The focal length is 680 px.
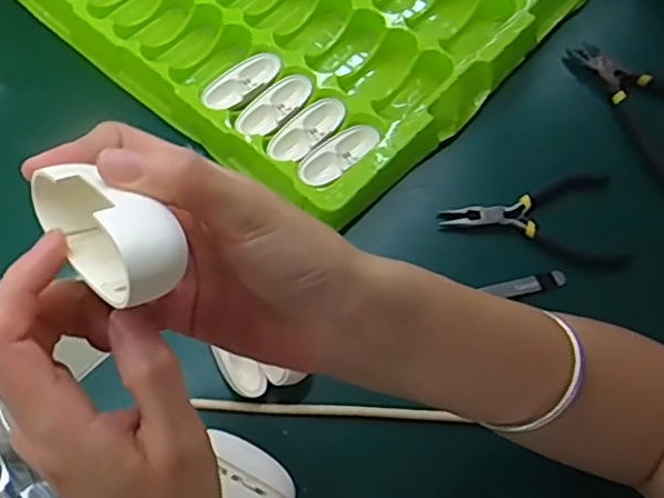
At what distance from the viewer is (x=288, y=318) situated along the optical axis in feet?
0.796

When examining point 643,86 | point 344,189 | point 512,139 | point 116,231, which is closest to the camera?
point 116,231

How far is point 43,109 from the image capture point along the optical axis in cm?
100.5

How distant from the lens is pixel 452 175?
0.687m

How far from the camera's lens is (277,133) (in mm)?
470

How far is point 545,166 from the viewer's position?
1.954 ft

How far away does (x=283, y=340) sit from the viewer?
25.0 cm

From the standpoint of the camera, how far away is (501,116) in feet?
2.053

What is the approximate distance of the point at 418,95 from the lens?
0.505 metres

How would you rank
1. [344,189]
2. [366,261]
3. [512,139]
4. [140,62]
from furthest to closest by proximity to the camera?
[512,139], [140,62], [344,189], [366,261]

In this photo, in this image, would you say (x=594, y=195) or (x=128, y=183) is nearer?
(x=128, y=183)

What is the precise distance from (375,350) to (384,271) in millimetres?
30

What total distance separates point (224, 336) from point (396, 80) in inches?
12.18

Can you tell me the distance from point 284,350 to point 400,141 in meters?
0.235

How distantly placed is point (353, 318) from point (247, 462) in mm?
165

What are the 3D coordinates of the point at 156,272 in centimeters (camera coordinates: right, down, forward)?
(-4.8, 0.7, 18.3)

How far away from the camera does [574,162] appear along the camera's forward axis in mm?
559

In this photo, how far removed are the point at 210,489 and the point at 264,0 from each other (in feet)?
1.365

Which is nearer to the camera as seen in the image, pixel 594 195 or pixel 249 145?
pixel 249 145

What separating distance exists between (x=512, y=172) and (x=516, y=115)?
5.4cm

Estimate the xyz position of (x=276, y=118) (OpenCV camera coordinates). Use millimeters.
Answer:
(-39, -91, 474)

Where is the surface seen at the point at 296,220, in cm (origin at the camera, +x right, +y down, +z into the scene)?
(-1.2, -0.9, 22.9)

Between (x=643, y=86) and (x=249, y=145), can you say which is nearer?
(x=249, y=145)
